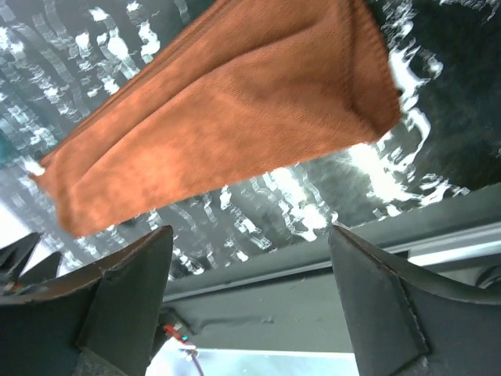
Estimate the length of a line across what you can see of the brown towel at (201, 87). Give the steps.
Real span ~ 13.6 cm
Endpoints: (183, 32), (232, 182)
Apparent span = sqrt((232 - 183)**2 + (182 - 32)**2) = 158 px
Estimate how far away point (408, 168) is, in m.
0.21
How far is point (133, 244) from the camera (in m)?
0.12
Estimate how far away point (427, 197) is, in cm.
21.9
